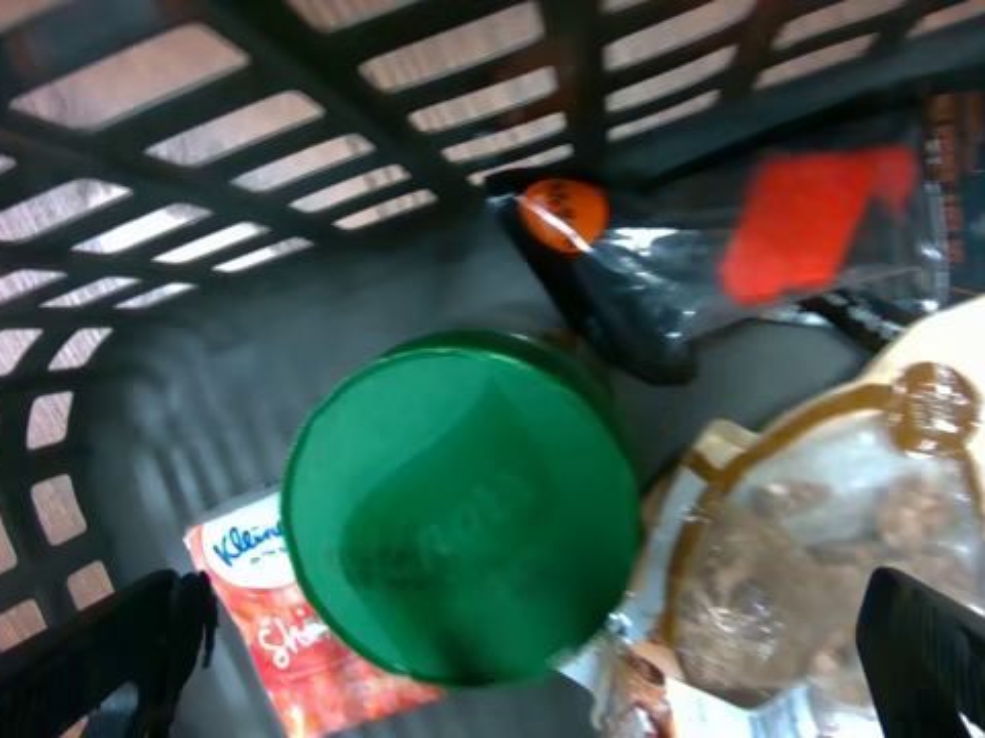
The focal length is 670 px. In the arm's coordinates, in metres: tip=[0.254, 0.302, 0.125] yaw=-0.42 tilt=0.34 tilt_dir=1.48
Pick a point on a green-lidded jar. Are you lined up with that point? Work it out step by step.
Green-lidded jar: pixel (460, 523)
Going straight down, the gripper lands at: (537, 546)
Offset right in the picture ≈ -0.014 m
Offset up in the picture ≈ 0.004 m
Picture right, in the arm's axes = (cos(yaw), sin(yaw)) = (cos(-0.42), sin(-0.42)) = (0.913, -0.408)
Picture up, in the arm's axes = (-sin(yaw), cos(yaw)) = (0.408, 0.913)
Move = offset right * picture right + offset up * picture up = -0.014 * (0.913, -0.408) + 0.004 * (0.408, 0.913) = (-0.011, 0.009) m
Goal = tip + move = (0.254, 0.302) + (-0.011, 0.009) = (0.243, 0.311) m
Distance to move = sqrt((-0.011)^2 + 0.009^2) = 0.014 m
Lined up (within 0.02 m)? 0.014 < 0.02, so yes
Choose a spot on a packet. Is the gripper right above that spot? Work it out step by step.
Packet: pixel (795, 218)
Going straight down, the gripper lands at: (537, 546)
Offset right in the picture ≈ 0.056 m
Offset up in the picture ≈ 0.062 m
Picture right, in the arm's axes = (cos(yaw), sin(yaw)) = (cos(-0.42), sin(-0.42)) = (0.913, -0.408)
Picture up, in the arm's axes = (-sin(yaw), cos(yaw)) = (0.408, 0.913)
Move = offset right * picture right + offset up * picture up = 0.056 * (0.913, -0.408) + 0.062 * (0.408, 0.913) = (0.076, 0.034) m
Goal = tip + move = (0.254, 0.302) + (0.076, 0.034) = (0.330, 0.336) m
Distance to move = sqrt(0.076^2 + 0.034^2) = 0.083 m
Lined up (within 0.02 m)? 0.083 >= 0.02, so no
